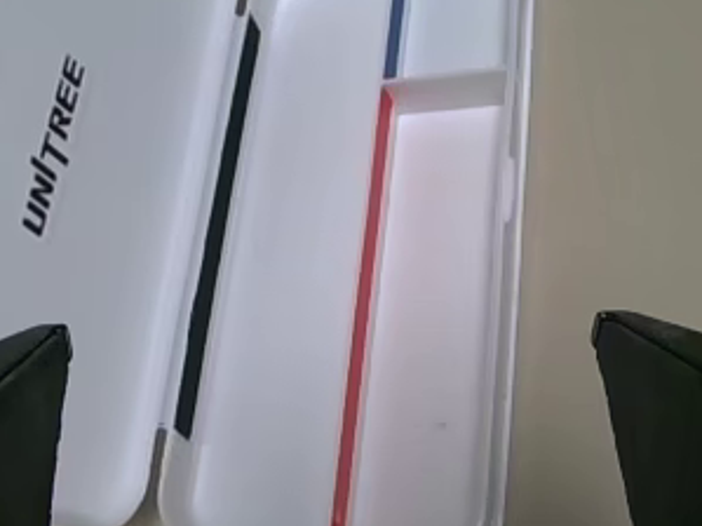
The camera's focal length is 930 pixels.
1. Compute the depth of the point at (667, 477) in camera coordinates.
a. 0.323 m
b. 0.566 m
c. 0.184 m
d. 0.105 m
d
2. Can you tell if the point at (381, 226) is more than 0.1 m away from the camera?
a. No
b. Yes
b
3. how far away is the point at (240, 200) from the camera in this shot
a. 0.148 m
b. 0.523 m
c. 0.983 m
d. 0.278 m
d
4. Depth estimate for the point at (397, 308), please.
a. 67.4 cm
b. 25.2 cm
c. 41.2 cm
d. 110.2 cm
b
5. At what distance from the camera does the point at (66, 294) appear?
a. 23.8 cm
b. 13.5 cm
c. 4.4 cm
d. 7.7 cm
a
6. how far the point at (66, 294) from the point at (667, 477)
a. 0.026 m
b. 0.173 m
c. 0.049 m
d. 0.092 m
b
